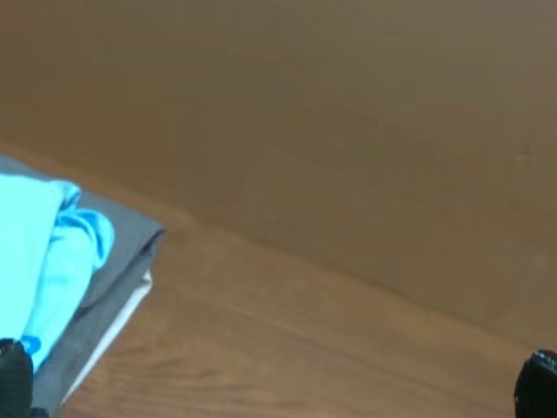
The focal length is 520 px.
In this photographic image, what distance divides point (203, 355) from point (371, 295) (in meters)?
0.281

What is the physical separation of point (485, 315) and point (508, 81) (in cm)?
32.0

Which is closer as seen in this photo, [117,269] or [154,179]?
[117,269]

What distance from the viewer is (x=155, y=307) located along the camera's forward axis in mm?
477

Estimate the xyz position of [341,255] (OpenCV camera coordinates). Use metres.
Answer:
(0.081, 0.060, 0.672)

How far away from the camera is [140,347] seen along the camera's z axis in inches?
16.81

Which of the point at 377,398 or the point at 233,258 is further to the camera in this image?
the point at 233,258

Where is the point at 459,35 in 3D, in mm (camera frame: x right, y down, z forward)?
(193, -185, 538)

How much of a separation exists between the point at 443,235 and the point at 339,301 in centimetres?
16.0

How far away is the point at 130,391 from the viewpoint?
385mm

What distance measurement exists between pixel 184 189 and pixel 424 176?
0.966 feet

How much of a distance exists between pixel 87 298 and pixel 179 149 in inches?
11.54

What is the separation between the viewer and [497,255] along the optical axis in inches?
25.88

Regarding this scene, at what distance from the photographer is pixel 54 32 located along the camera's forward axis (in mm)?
564

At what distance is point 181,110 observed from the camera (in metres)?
0.596

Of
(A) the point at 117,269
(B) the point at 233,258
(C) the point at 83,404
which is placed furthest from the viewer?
(B) the point at 233,258

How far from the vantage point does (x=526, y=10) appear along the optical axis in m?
0.523

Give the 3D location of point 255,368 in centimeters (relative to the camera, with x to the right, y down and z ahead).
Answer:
(-2.0, 14.1, 46.2)

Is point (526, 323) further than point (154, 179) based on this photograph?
Yes

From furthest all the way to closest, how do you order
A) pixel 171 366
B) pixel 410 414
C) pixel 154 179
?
pixel 154 179, pixel 410 414, pixel 171 366

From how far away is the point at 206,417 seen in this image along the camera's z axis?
395mm

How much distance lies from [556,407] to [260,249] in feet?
1.865

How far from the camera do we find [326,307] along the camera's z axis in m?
0.594
